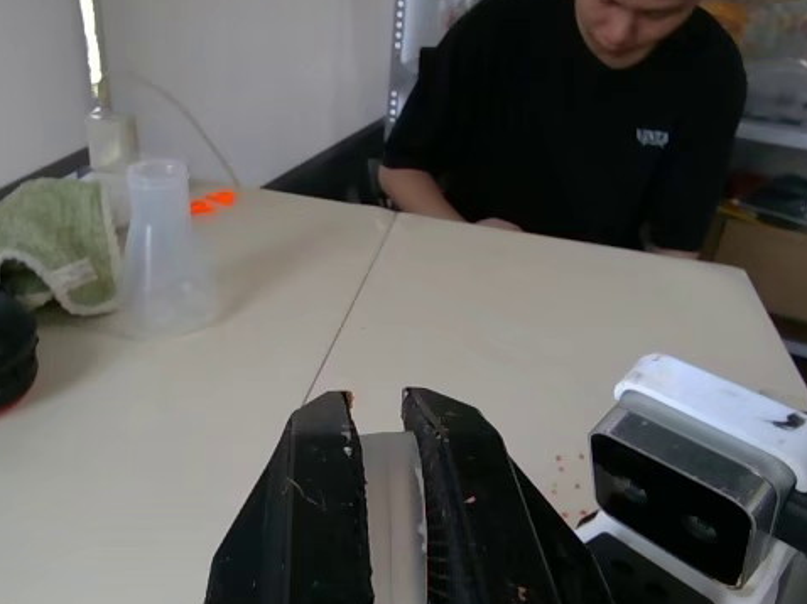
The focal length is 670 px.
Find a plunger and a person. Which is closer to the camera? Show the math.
Plunger: pixel (394, 508), depth ≈ 8.1 cm
Person: pixel (584, 102), depth ≈ 95.2 cm
Compare the depths: 8.1 < 95.2
Closer: plunger
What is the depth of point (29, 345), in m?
0.471
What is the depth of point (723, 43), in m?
0.920
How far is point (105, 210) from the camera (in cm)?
61.7
